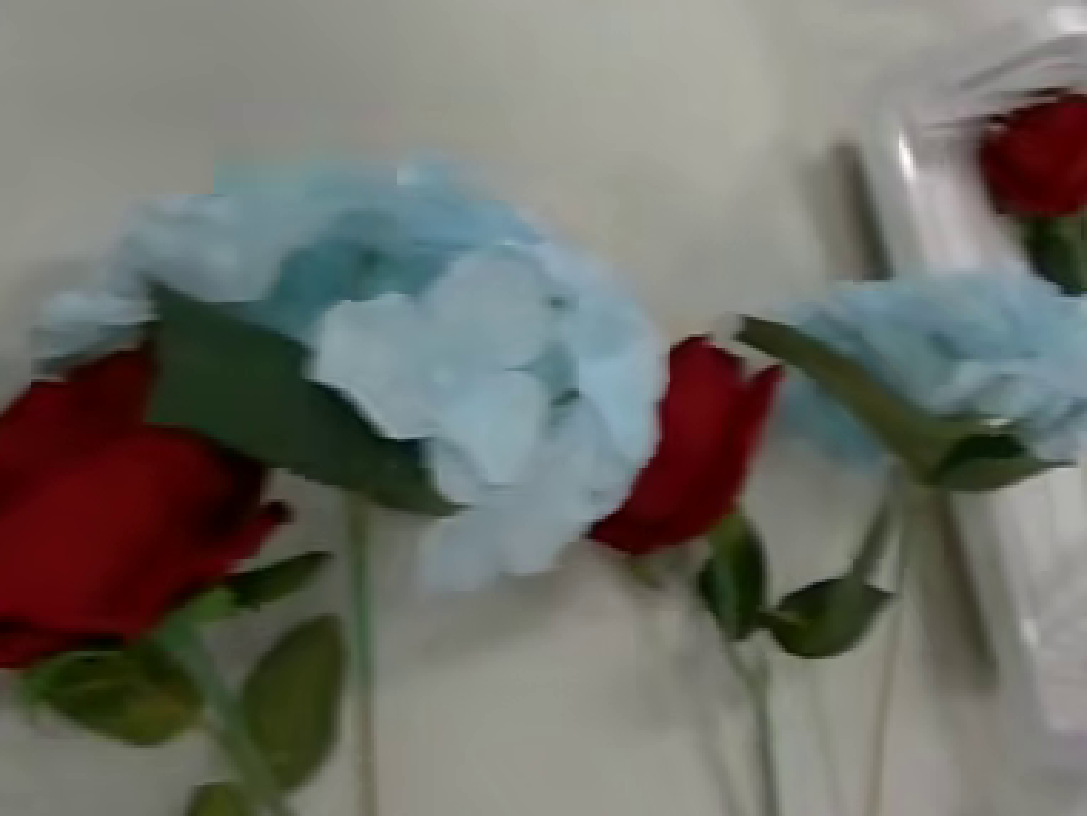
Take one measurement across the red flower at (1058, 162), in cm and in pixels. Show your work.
True span ≈ 6.8 cm
Opposite edges: (1030, 106), (1083, 210)
Span in pixels = √((1083 - 1030)² + (210 - 106)²) = 117 px
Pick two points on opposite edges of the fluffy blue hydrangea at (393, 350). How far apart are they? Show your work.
True span ≈ 15.7 cm
Opposite edges: (147, 206), (629, 489)
Span in pixels = √((629 - 147)² + (489 - 206)²) = 559 px
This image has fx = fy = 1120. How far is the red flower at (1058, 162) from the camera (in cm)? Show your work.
Depth = focal length × true span / span in pixels = 1120 × 6.8 / 117 = 65.1 cm
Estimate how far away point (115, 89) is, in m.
0.332
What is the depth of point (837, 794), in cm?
50.3
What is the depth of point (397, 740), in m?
0.360
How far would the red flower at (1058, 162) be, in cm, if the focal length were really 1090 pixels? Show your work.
Depth = focal length × true span / span in pixels = 1090 × 6.8 / 117 = 63.4 cm
